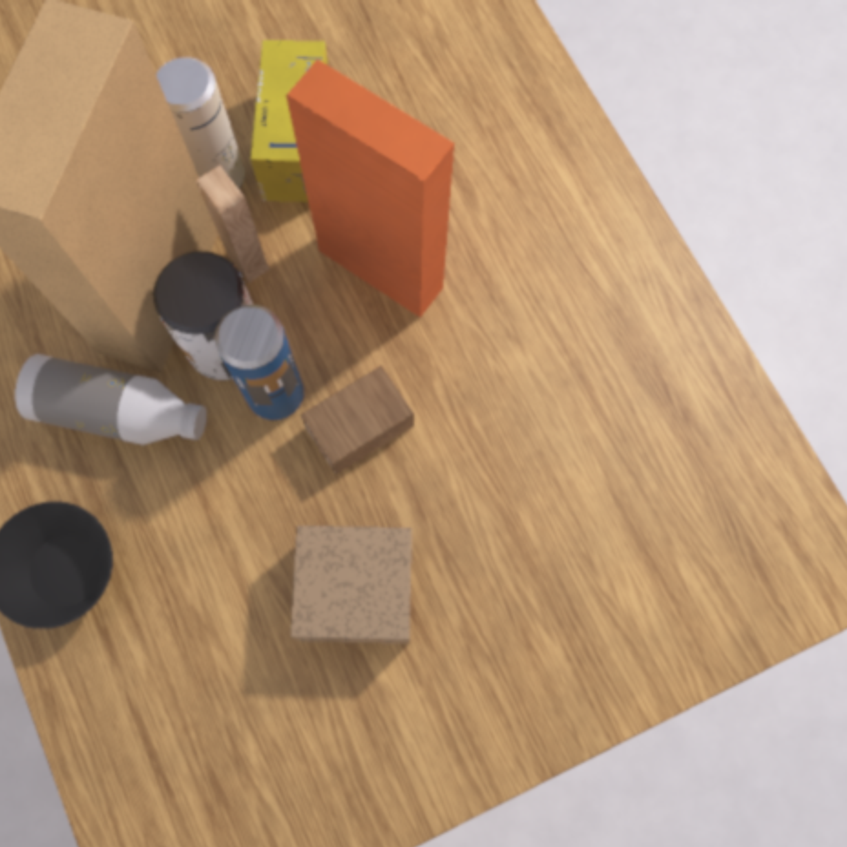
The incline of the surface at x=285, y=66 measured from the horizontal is 0°.
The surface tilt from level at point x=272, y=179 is 90°.
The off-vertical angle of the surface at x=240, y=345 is 90°.
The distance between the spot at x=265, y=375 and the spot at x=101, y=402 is 6.2 inches.
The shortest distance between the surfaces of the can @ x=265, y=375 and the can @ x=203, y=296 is 0.2 inches.
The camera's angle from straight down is 18°.
